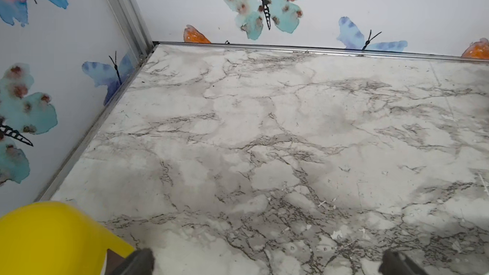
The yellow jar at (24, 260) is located 0.153 metres from the end effector's fingertips.
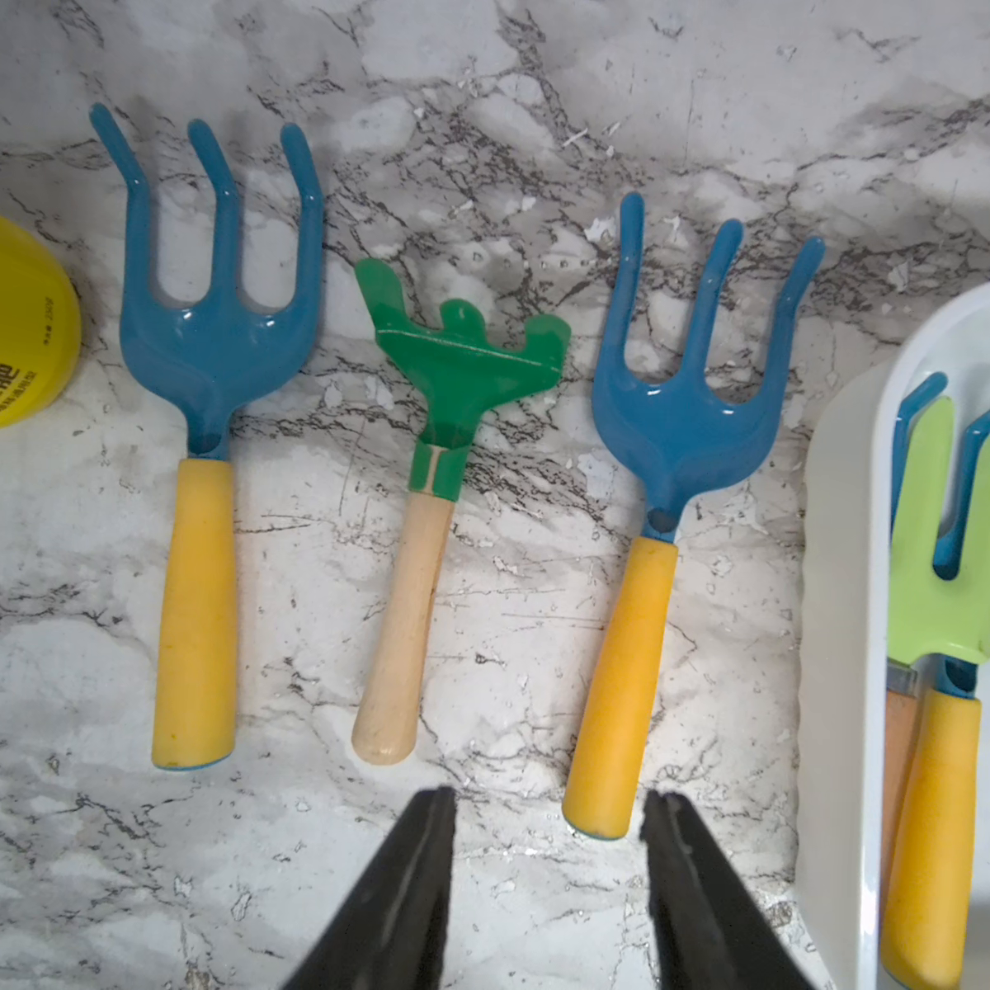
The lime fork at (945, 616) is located 0.180 metres from the end effector's fingertips.
